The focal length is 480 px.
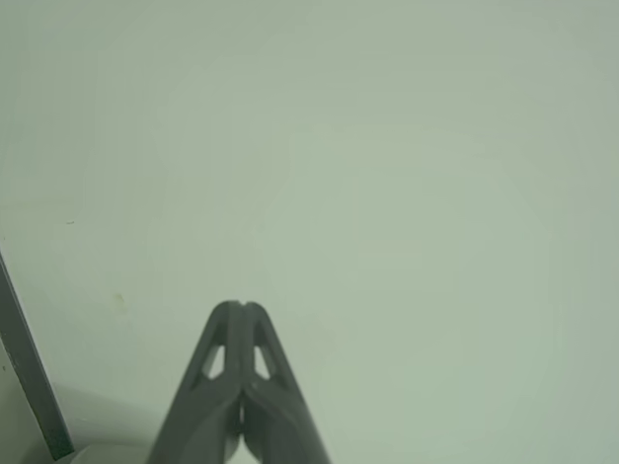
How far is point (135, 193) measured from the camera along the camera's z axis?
61.8cm

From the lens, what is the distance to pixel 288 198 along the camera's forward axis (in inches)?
24.65

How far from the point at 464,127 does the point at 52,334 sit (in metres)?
0.650

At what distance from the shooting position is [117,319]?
68.6 centimetres

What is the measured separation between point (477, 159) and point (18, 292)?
2.174 feet

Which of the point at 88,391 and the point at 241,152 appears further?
the point at 88,391

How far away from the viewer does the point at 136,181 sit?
2.010ft

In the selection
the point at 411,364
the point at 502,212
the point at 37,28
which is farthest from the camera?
the point at 411,364

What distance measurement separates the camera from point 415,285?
2.204 ft

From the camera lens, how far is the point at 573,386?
720 millimetres

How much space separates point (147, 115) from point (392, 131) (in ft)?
0.961

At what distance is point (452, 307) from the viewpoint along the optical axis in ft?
2.239

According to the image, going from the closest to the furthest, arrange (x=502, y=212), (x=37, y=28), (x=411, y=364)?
1. (x=37, y=28)
2. (x=502, y=212)
3. (x=411, y=364)

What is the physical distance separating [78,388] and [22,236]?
0.909 ft

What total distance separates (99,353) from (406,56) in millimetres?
595

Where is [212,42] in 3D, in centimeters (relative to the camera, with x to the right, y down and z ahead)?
(-10.9, -21.2, 56.0)

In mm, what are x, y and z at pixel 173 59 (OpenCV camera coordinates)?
(-157, -198, 564)

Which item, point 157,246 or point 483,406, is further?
point 483,406

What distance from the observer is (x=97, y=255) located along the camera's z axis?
2.130 ft

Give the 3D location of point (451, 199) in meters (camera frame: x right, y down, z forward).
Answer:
(0.172, -0.037, 0.630)

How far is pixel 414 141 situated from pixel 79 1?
0.415 meters

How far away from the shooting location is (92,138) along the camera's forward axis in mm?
592

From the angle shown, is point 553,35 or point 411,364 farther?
point 411,364
